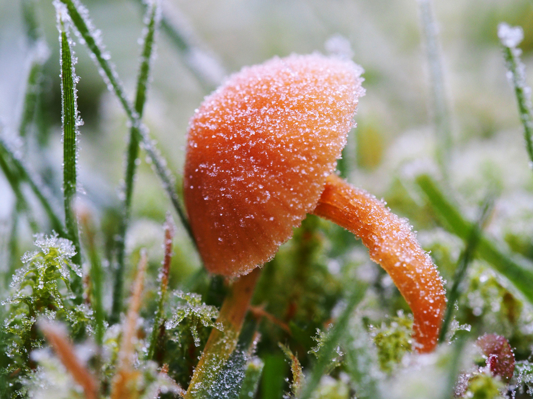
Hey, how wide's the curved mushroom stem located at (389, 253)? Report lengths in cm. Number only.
0.4
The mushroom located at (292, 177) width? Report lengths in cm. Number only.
2.0
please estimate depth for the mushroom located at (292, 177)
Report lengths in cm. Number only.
5.4
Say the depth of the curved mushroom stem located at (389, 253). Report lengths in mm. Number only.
56
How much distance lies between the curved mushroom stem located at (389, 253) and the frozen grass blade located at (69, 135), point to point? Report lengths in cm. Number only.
3.0
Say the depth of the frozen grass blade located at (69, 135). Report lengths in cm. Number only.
5.8
